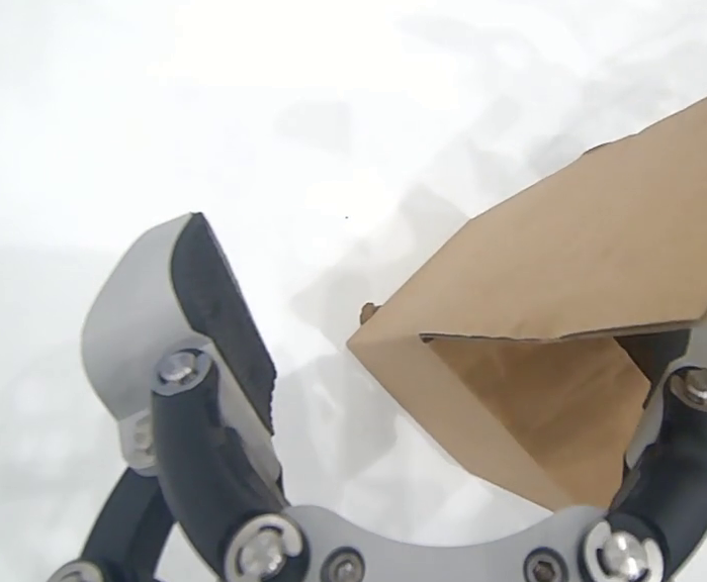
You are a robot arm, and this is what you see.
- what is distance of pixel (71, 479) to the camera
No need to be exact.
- It's about 0.18 m away.
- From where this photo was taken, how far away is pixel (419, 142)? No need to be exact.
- Maybe 0.22 m.
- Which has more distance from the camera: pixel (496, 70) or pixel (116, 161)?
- Pixel (496, 70) is deeper.
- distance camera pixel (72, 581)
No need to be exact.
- Roughly 0.08 m.
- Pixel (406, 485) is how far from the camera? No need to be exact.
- I'd say 0.20 m.
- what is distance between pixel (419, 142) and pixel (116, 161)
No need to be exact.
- Straight line: 0.12 m.
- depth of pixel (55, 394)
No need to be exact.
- Somewhere near 0.18 m.
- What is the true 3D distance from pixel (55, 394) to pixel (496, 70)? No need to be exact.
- About 0.23 m, straight-line.
